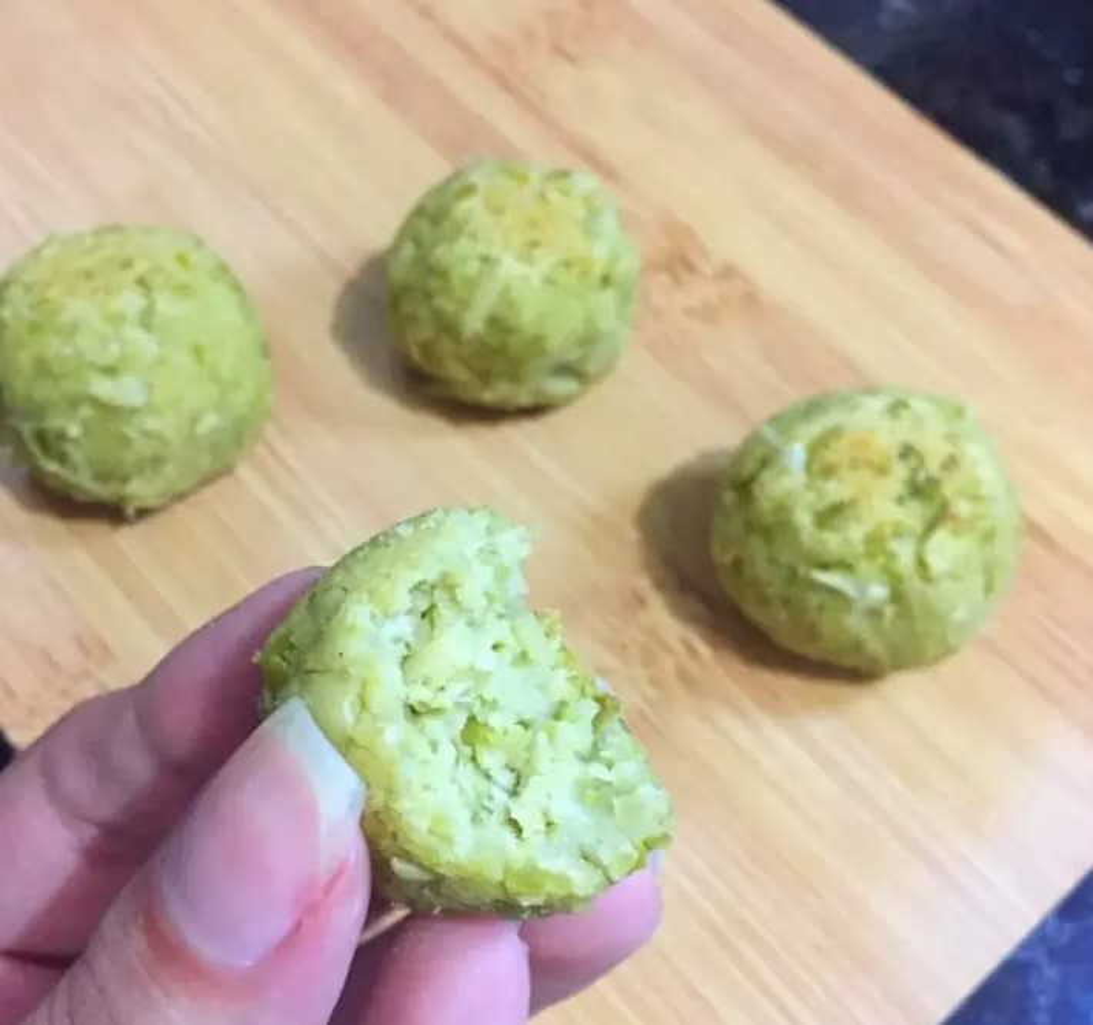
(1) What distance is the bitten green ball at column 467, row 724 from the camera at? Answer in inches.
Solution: Roughly 7.0 in
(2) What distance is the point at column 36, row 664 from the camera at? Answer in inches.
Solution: Roughly 9.8 in
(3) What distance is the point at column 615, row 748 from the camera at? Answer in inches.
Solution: Roughly 7.3 in
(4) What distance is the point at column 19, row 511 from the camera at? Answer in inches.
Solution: Roughly 10.2 in
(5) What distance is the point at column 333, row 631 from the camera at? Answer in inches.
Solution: Roughly 6.9 in
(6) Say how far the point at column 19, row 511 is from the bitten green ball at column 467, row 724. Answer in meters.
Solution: Roughly 0.097 m
